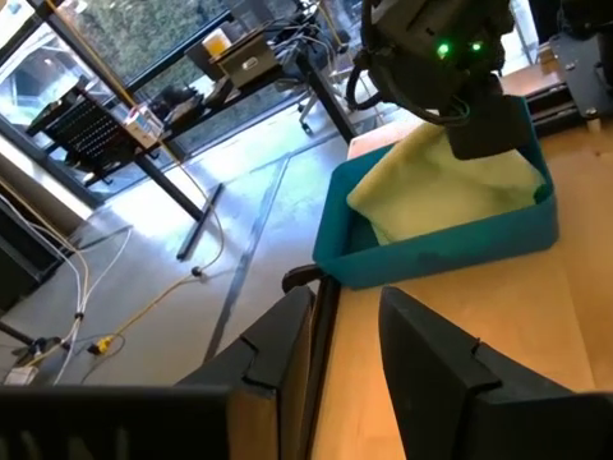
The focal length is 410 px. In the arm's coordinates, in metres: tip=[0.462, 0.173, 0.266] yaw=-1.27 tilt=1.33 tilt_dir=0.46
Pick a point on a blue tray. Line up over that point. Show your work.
Blue tray: pixel (459, 243)
Going straight down, the gripper lands: below the picture
Offset right in the picture ≈ 0.023 m
Offset up in the picture ≈ 0.245 m
Picture right, in the arm's axes = (cos(yaw), sin(yaw)) = (cos(-1.27), sin(-1.27)) = (0.296, -0.955)
Picture up, in the arm's axes = (-sin(yaw), cos(yaw)) = (0.955, 0.296)
Move = offset right × picture right + offset up × picture up = 0.023 × (0.296, -0.955) + 0.245 × (0.955, 0.296) = (0.241, 0.051) m
New position = tip + move = (0.462, 0.173) + (0.241, 0.051) = (0.703, 0.224) m
Distance to move = √(0.241² + 0.051²) = 0.246 m
Lined up before moving (within 0.02 m)? 0.246 ≥ 0.02, so no
